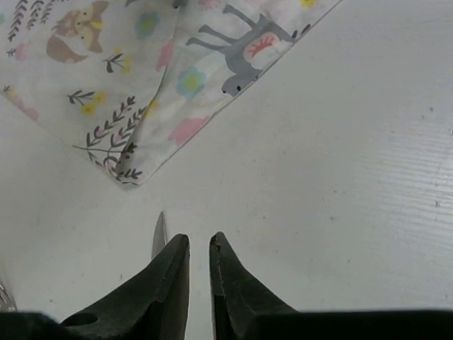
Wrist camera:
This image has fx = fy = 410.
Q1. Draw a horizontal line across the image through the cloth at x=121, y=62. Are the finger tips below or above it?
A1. Below.

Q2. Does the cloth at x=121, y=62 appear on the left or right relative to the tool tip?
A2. Left.

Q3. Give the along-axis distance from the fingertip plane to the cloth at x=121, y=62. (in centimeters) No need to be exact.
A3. 24 cm.

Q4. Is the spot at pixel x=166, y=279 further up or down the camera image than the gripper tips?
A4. Down.

